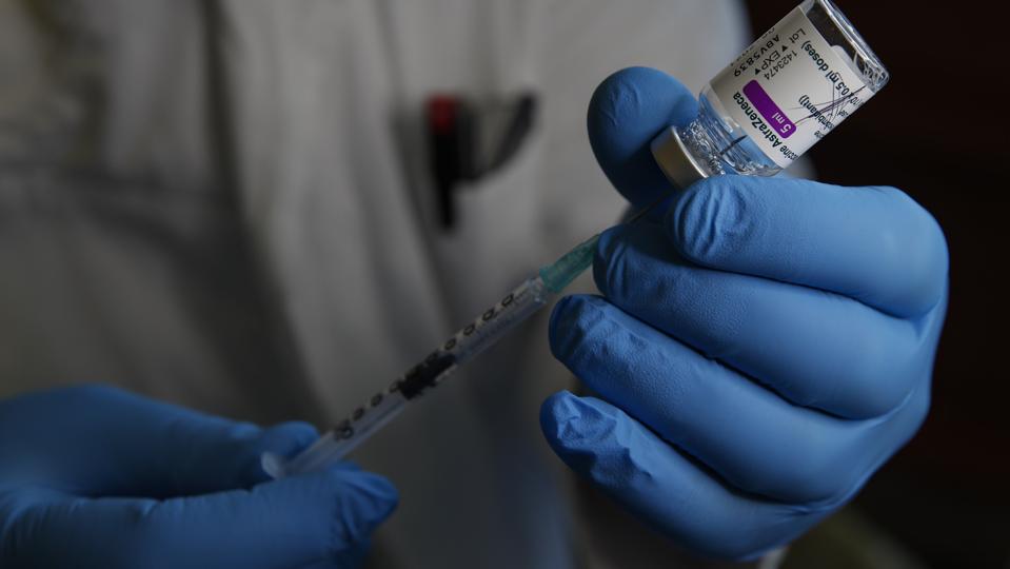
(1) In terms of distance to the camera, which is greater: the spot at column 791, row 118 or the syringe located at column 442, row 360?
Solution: the syringe located at column 442, row 360
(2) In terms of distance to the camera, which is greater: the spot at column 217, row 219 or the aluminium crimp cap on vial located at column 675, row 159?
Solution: the spot at column 217, row 219
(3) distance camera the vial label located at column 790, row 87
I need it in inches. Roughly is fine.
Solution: approximately 10 in
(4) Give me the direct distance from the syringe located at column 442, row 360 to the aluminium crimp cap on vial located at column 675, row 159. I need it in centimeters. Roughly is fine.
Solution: approximately 8 cm
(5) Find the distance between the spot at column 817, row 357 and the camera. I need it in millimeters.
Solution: approximately 280 mm
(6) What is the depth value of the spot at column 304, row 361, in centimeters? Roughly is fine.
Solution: approximately 38 cm
